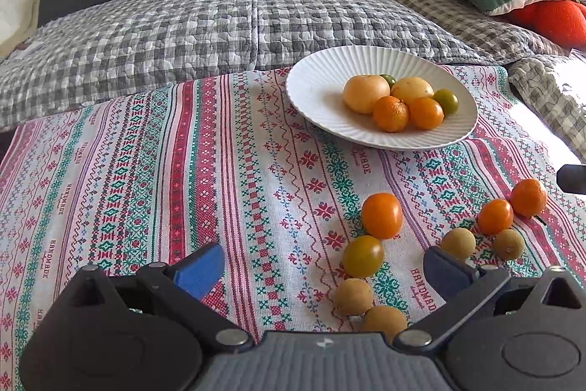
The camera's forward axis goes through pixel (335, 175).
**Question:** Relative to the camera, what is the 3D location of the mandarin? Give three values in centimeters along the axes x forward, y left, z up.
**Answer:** (24.3, -19.0, -2.1)

